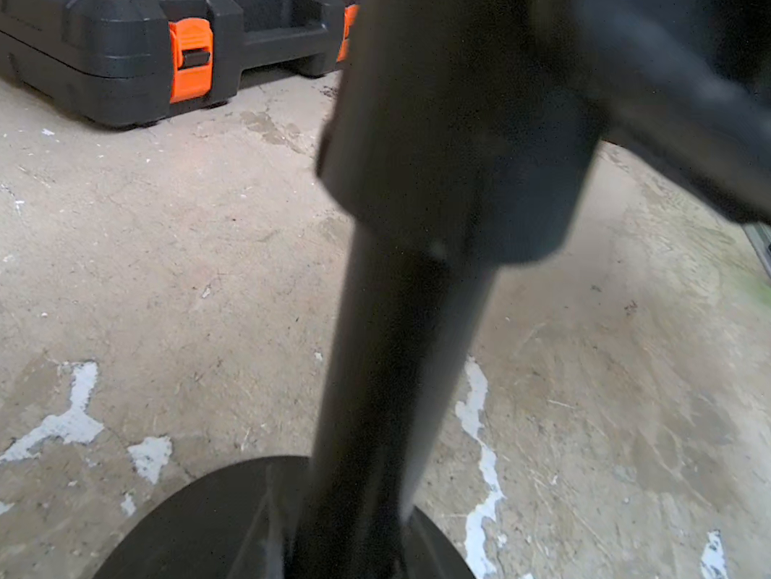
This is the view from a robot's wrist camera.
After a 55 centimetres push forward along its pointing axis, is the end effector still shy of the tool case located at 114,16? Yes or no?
no

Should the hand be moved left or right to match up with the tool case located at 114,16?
left

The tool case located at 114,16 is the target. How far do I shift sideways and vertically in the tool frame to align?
left by 13.2 centimetres, up by 7.2 centimetres

